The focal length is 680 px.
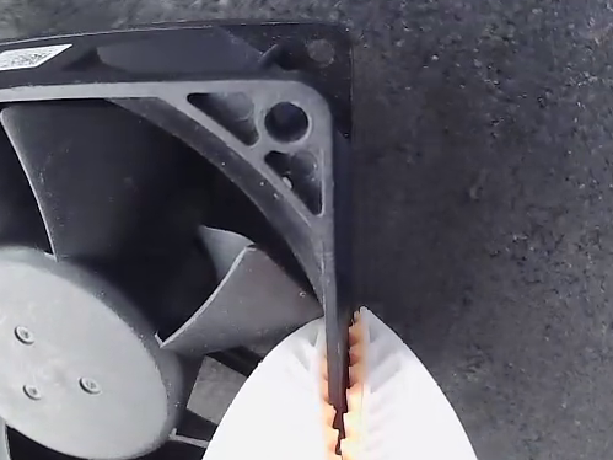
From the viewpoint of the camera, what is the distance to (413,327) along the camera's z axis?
13.9 centimetres

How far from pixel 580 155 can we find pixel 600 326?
40 millimetres

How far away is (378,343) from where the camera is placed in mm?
127

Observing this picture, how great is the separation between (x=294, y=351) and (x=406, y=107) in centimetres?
4.9

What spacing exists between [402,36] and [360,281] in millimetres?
50

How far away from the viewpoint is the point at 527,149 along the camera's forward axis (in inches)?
4.59

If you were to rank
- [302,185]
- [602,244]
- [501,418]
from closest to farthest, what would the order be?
[302,185] < [602,244] < [501,418]

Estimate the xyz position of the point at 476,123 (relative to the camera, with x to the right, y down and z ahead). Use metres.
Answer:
(0.030, -0.019, 0.116)

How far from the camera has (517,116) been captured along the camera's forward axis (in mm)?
114

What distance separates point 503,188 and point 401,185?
0.75 inches

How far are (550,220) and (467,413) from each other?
0.052 metres

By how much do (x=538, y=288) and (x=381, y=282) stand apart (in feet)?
0.105

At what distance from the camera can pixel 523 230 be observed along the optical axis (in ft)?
0.408

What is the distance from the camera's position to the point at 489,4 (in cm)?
10.6

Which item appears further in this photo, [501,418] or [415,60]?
[501,418]

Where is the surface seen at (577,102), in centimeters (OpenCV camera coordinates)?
(4.8, -2.3, 11.0)

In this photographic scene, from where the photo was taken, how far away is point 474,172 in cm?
12.1

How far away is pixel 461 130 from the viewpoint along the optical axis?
11.7cm

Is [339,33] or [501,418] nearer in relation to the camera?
[339,33]

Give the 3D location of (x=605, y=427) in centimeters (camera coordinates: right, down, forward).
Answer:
(7.2, 4.8, 14.4)

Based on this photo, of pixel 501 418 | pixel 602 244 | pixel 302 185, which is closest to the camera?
pixel 302 185

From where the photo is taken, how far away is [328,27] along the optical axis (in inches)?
4.41

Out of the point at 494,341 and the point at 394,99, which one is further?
the point at 494,341
